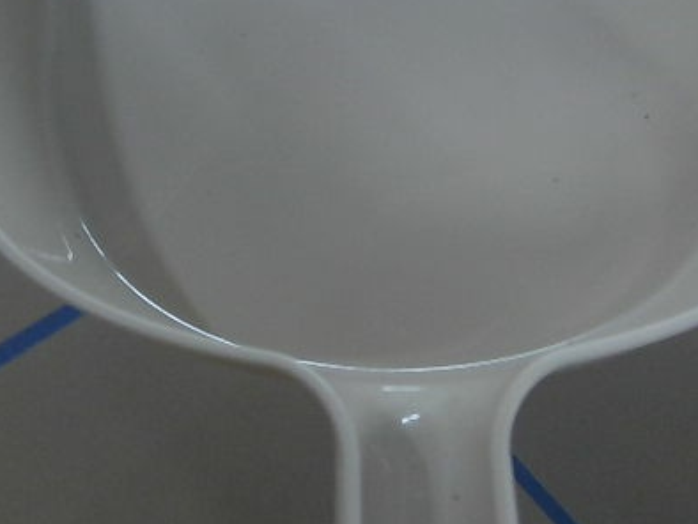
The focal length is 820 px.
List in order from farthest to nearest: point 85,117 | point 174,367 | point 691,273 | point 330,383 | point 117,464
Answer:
point 174,367, point 117,464, point 85,117, point 691,273, point 330,383

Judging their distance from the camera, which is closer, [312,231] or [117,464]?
[312,231]

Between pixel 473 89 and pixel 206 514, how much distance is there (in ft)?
0.836

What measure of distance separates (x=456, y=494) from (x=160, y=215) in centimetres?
11.4

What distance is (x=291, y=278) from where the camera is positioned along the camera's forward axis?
21.5 cm

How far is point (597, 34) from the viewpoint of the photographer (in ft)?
0.788

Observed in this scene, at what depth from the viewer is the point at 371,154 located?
0.229m

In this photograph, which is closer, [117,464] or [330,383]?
[330,383]

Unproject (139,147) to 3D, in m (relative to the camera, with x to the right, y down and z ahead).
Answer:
(-0.057, -0.031, 0.224)

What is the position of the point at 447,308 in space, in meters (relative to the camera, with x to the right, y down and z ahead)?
(0.025, 0.012, 0.212)

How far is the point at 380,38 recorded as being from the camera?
0.238 metres

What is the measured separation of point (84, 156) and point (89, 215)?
0.017m

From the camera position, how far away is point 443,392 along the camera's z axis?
15.4cm

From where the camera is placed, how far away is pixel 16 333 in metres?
0.409

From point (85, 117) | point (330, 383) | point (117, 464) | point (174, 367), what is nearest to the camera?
point (330, 383)

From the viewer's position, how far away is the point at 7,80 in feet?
0.685

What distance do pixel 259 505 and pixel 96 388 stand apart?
9.8cm

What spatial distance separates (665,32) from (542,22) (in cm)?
3.6

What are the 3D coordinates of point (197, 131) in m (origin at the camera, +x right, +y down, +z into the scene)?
(-0.042, -0.036, 0.228)

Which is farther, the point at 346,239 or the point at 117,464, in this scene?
the point at 117,464

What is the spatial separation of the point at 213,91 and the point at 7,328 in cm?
23.3

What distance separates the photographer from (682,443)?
0.500 m

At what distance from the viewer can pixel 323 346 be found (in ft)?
0.677
